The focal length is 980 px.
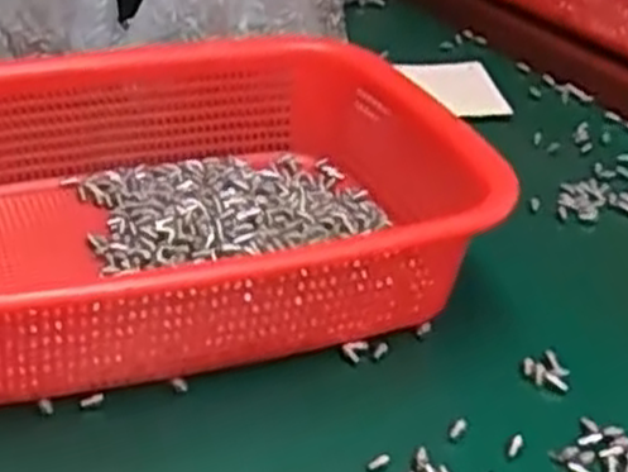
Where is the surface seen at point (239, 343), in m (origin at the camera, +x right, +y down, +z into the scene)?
(-0.032, 0.046, 0.417)

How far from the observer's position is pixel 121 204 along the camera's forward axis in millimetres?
522

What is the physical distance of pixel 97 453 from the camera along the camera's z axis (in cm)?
38.2

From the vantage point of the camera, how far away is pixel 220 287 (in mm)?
387

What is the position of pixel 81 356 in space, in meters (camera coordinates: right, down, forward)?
(-0.093, 0.049, 0.386)

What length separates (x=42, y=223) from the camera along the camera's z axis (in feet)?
1.670

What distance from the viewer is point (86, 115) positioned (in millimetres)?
532

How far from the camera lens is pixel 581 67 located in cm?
71.8

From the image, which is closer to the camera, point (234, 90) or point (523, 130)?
point (234, 90)

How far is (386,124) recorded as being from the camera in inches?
22.30

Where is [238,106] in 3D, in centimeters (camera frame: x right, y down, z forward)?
(-4.4, -7.5, 56.4)

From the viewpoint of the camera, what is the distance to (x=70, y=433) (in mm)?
393

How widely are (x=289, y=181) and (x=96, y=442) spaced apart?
0.206 meters

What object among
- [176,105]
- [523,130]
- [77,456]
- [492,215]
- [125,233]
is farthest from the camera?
[523,130]

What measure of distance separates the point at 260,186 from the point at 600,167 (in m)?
0.218

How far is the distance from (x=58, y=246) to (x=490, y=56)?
39.5 cm

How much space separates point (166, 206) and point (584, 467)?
0.777 ft

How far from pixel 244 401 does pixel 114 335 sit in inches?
2.60

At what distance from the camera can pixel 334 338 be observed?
439 millimetres

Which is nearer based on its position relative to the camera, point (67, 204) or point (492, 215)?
point (492, 215)

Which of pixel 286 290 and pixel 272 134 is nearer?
pixel 286 290

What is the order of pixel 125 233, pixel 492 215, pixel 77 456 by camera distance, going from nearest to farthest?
pixel 77 456 < pixel 492 215 < pixel 125 233

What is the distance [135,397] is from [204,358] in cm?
3.3
